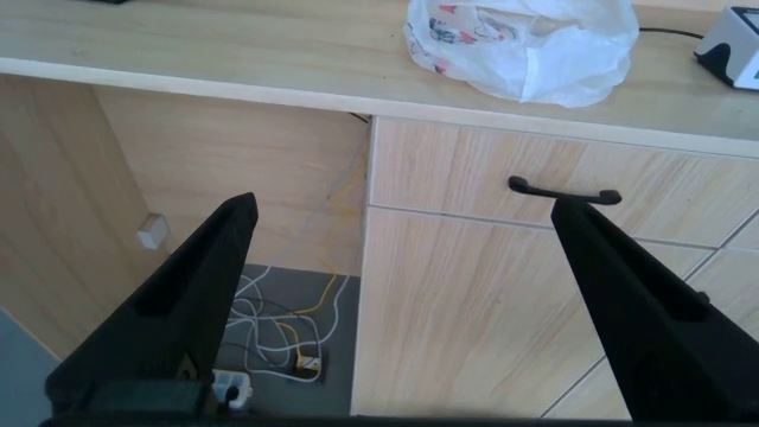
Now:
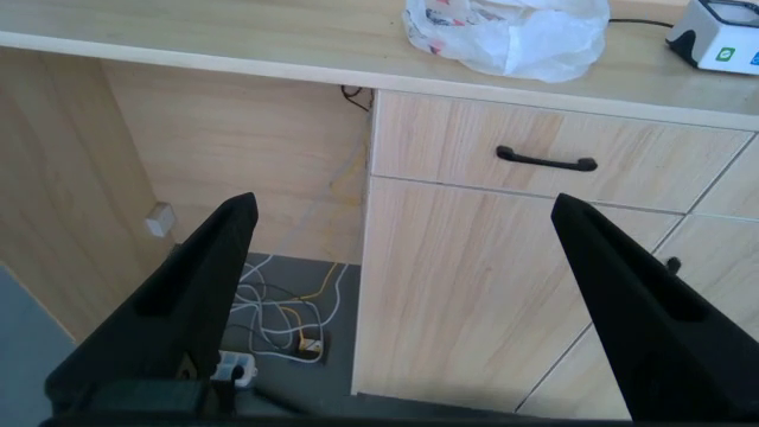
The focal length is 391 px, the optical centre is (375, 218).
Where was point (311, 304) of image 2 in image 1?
[309, 318]
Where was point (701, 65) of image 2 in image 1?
[738, 84]
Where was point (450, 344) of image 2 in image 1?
[454, 372]
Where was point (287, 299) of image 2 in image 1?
[284, 314]
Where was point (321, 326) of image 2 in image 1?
[320, 344]
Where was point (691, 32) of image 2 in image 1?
[725, 46]
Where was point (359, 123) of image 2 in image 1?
[358, 134]
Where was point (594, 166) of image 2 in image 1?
[618, 199]
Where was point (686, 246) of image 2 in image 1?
[716, 280]
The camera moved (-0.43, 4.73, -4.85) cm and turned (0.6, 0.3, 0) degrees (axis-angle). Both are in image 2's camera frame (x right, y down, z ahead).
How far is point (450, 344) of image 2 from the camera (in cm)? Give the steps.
In image 1: (454, 372)
Lens distortion: small
With the camera's turn undone = (454, 372) rotated by (-0.6, -0.3, 0) degrees = (452, 377)
Parallax in y = 377 - 344 = 33 px
Pixels from centre = 377 - 218 = 159 px
Depth = (focal length * move down - pixels from centre * move ahead) / parallax = (391 * 4.73 - 159 * (-4.85)) / 33 = (1849.43 - (-771.15)) / 33 = 2620.58 / 33 = 79.4 cm
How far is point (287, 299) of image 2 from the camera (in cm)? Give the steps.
In image 1: (284, 314)
Lens distortion: small
With the camera's turn undone = (284, 314) rotated by (-0.6, -0.3, 0) degrees = (282, 318)
Parallax in y = 318 - 299 = 19 px
Pixels from centre = 318 - 218 = 100 px
Depth = (focal length * move down - pixels from centre * move ahead) / parallax = (391 * 4.73 - 100 * (-4.85)) / 19 = (1849.43 - (-485)) / 19 = 2334.43 / 19 = 122.9 cm
